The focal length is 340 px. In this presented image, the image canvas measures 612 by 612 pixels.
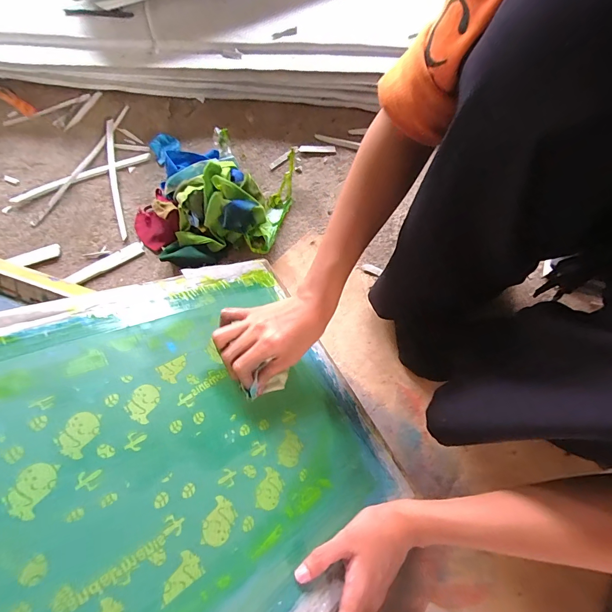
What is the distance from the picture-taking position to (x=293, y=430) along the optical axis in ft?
1.189

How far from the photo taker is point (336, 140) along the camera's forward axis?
600 mm

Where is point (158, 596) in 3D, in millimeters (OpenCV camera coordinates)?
(-104, 204, 240)

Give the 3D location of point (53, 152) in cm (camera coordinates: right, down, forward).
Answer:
(-45.3, -27.5, 61.4)

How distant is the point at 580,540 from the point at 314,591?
0.206 metres

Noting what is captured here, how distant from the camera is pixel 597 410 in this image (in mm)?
186

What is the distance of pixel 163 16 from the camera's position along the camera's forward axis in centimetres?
61.3

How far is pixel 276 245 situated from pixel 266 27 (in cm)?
37.3

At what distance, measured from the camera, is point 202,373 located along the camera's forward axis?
13.83 inches

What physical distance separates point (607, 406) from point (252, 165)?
56.5 cm

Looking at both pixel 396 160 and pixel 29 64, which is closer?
pixel 396 160

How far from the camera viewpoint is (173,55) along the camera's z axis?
57.9 centimetres

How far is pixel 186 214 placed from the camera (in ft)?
1.688

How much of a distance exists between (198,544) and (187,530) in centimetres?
1.3

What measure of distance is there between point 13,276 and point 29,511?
1.260ft

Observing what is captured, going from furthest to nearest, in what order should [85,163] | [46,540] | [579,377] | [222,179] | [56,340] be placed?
[85,163], [222,179], [56,340], [46,540], [579,377]

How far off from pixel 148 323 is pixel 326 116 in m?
0.492

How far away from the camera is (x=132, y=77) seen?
0.609 metres

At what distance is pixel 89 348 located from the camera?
313mm

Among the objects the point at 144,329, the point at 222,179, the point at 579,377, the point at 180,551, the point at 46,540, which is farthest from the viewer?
the point at 222,179

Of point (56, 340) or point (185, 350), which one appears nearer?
point (56, 340)

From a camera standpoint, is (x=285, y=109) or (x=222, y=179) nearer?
(x=222, y=179)

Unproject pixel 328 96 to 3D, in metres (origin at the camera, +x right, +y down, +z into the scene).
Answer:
(0.040, -0.367, 0.601)
